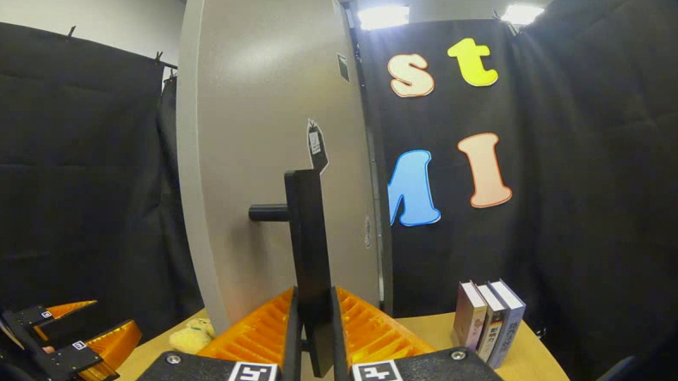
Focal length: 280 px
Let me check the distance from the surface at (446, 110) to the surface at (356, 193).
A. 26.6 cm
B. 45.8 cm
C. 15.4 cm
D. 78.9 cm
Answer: D
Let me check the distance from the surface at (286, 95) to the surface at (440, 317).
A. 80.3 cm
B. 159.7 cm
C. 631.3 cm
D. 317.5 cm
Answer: A
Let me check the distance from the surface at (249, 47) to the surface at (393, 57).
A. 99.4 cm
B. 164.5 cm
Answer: A
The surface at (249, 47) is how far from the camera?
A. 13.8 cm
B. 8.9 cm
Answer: A
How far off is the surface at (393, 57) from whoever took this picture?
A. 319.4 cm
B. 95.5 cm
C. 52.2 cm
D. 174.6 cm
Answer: B
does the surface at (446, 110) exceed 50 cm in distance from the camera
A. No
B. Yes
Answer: B
